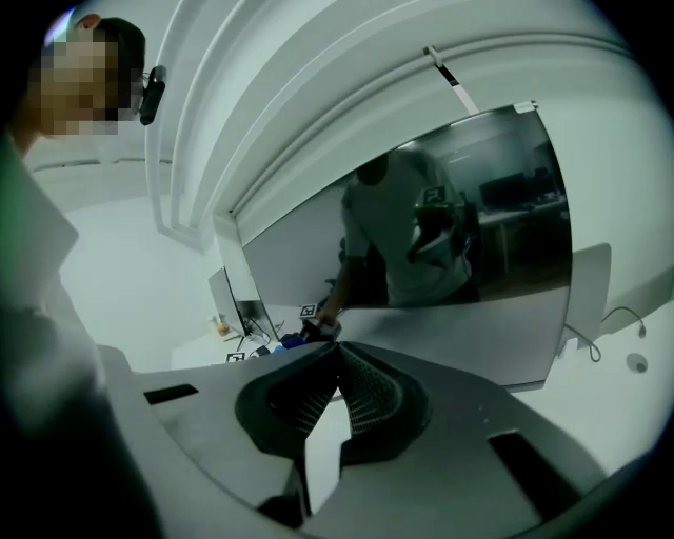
depth of the spot at (x=460, y=223) (cm): 14
sensor-to-spot at (x=218, y=190) distance (cm): 103
the monitor at pixel (x=443, y=243) to the spot at (x=230, y=252) straight line (cm): 160
depth at the spot at (x=282, y=144) (cm): 76
the monitor at pixel (x=443, y=243) depth (cm): 16
the spot at (x=318, y=282) depth value (cm): 29
distance camera to the spot at (x=288, y=265) (cm): 33
